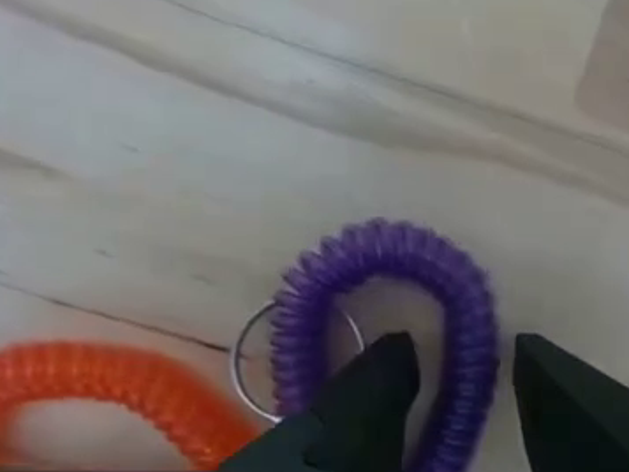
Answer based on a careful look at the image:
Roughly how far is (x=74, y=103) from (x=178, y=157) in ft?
0.063

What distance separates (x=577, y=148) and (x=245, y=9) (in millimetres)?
61

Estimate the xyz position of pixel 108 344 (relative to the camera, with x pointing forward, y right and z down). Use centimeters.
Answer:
(10.5, -3.5, 1.9)

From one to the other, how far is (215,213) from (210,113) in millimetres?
17

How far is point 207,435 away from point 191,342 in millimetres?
16

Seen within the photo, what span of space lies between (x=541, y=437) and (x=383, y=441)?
2.7cm

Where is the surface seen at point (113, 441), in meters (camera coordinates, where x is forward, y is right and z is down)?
(0.106, -0.035, 0.036)

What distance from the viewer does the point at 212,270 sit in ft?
0.335

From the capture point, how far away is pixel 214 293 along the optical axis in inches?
4.03

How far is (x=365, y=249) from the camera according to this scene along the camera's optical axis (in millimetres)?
97

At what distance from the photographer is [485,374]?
0.312ft

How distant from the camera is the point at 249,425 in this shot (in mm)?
103

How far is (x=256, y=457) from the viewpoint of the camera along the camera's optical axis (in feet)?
0.207

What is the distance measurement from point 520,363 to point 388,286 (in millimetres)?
26

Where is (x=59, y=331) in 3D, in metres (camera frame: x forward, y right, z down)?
(0.106, -0.043, 0.017)

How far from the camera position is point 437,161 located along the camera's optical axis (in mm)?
97

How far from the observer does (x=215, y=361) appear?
0.339ft

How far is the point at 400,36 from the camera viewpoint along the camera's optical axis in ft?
0.317
